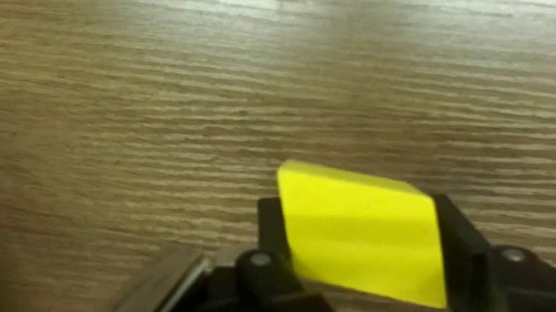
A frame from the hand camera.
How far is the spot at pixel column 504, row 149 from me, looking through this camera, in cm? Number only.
18.0
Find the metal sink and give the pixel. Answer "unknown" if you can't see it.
unknown
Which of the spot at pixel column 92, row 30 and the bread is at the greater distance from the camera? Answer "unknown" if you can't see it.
unknown
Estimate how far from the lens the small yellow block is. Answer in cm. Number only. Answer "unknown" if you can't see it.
14.5
